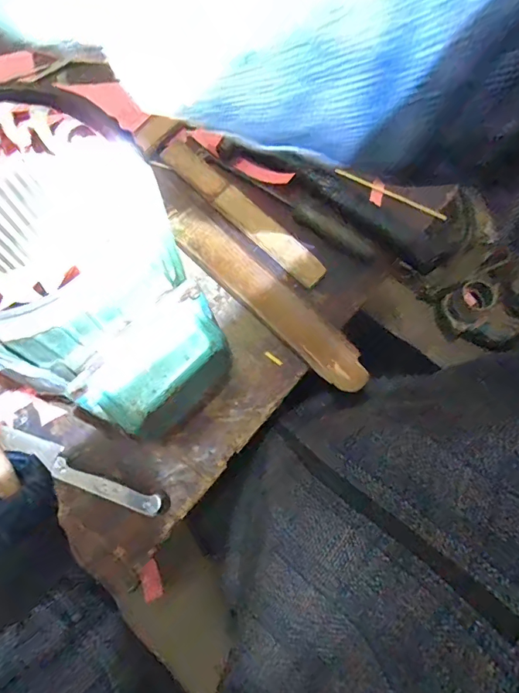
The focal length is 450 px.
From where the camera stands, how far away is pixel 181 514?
44.6 centimetres

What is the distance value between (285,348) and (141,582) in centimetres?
27.1

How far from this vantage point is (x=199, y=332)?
30.8cm

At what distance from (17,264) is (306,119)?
0.637 ft

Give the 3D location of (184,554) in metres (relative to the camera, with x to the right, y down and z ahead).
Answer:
(-0.077, 0.212, 0.461)

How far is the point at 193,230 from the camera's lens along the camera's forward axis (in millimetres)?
523

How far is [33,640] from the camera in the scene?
0.748 ft

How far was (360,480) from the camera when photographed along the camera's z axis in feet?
0.86

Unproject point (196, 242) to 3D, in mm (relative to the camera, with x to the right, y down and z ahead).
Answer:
(-73, -119, 520)

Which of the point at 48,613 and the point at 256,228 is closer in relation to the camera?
the point at 48,613

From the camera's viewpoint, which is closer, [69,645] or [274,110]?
[274,110]

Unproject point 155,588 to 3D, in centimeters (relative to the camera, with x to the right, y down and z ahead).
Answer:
(-9.9, 23.2, 43.1)

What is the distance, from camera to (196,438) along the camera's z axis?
46.6cm

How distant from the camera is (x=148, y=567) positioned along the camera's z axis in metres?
0.44

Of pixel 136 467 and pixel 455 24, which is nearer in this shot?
pixel 455 24

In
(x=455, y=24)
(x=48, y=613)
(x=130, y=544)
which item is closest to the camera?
(x=455, y=24)

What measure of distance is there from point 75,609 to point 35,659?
0.089ft

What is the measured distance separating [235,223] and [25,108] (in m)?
0.27

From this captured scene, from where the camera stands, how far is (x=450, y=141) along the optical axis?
17.9 cm

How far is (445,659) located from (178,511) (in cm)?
28.0

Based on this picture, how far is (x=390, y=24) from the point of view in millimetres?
153

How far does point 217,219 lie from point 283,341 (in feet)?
0.55

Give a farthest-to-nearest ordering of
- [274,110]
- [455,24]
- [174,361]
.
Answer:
[174,361] → [274,110] → [455,24]
